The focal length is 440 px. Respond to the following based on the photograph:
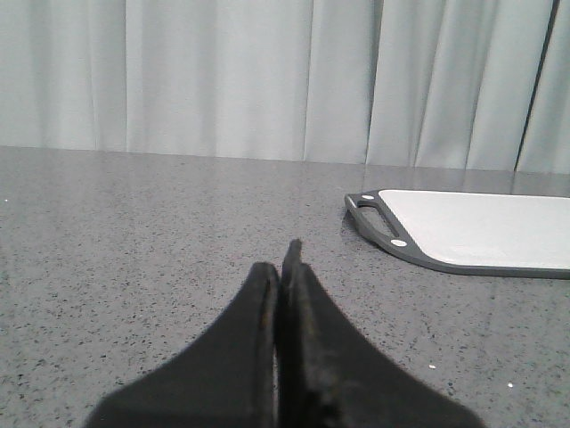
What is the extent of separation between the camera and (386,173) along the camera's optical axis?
2.447ft

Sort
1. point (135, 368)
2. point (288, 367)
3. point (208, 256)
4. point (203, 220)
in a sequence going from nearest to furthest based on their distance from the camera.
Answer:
point (288, 367)
point (135, 368)
point (208, 256)
point (203, 220)

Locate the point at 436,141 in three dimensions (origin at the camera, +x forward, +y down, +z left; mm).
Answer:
(801, -96, -276)

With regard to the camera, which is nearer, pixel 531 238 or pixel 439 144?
pixel 531 238

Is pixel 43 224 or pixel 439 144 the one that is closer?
pixel 43 224

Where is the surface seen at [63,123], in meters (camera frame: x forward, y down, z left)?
(0.764, -0.123, 0.386)

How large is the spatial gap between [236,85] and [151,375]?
0.726 metres

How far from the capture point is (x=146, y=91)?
0.749m

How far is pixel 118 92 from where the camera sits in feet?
2.454

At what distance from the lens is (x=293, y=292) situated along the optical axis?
0.323 ft

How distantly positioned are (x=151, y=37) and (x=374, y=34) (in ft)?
1.210

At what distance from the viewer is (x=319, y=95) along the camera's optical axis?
75.9 cm

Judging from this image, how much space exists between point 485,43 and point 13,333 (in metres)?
0.787

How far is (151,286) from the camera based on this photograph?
0.341 meters

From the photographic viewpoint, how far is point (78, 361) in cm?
25.6

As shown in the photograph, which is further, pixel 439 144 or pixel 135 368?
pixel 439 144

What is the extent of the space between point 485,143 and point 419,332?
60.0cm

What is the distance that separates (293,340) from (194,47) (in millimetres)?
717

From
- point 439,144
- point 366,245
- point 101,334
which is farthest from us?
point 439,144

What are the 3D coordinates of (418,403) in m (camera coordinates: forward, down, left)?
(0.056, 0.027, -0.017)

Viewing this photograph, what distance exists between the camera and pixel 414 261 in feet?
1.328

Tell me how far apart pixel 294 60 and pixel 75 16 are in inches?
14.10

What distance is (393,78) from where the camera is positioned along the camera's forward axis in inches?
29.66
